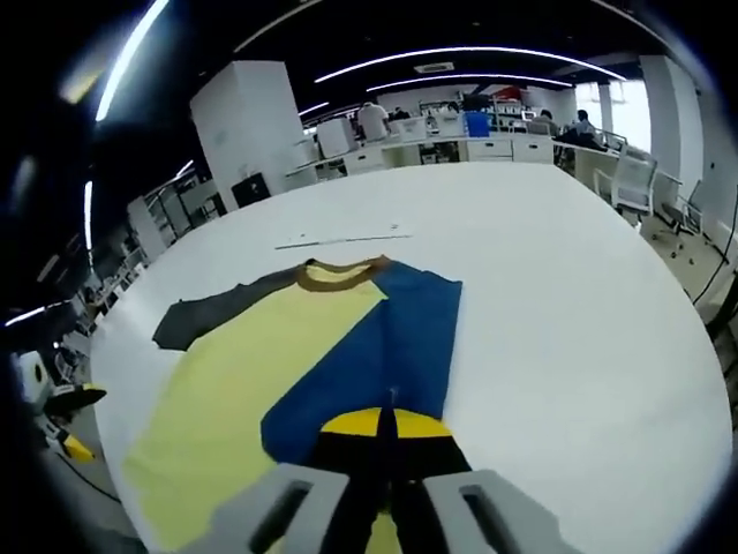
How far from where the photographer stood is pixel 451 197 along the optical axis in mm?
471

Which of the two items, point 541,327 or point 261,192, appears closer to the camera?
point 541,327

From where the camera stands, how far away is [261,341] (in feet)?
0.82

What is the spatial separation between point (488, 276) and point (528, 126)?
4.10 metres

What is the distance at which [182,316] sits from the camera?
33.6cm

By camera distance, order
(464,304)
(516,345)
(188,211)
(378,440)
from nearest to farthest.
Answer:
(378,440)
(516,345)
(464,304)
(188,211)

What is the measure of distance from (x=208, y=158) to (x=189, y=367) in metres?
3.59

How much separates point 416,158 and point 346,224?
4214 mm

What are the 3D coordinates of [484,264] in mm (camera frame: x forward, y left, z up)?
(273, -125, 36)

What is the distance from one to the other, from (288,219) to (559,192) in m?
0.70

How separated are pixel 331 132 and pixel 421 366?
8.333 ft

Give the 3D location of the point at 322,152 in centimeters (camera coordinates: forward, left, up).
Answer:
(222.9, 63.5, 152.2)

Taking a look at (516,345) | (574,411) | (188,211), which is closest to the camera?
(574,411)

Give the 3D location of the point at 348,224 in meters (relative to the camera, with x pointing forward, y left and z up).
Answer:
(0.465, 0.065, 0.139)

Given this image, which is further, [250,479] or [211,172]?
[211,172]

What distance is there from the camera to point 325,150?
215.1 cm

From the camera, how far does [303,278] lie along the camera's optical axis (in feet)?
1.07

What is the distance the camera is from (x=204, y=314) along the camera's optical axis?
1.067ft

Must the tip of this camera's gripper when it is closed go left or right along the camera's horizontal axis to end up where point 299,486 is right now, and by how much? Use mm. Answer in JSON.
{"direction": "left", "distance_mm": 34}

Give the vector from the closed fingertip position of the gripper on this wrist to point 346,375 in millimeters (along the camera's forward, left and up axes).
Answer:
(65, 40, -12)

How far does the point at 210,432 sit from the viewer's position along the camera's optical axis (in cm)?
16.7

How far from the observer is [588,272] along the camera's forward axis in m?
0.21

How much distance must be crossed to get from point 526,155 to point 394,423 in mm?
2319

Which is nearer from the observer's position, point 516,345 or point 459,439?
point 459,439

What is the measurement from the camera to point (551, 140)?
1394 millimetres

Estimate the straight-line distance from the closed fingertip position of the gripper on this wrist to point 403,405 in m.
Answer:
0.04

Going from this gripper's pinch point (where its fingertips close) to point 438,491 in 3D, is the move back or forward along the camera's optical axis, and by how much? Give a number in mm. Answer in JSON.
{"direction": "back", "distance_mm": 79}
